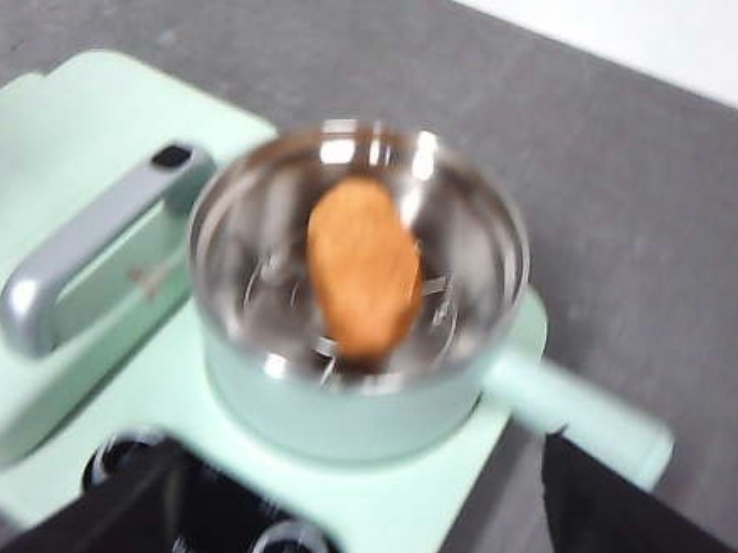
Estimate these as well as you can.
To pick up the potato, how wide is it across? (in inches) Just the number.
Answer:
2.0
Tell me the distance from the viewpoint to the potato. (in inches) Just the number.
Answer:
13.3
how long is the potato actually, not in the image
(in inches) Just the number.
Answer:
3.5
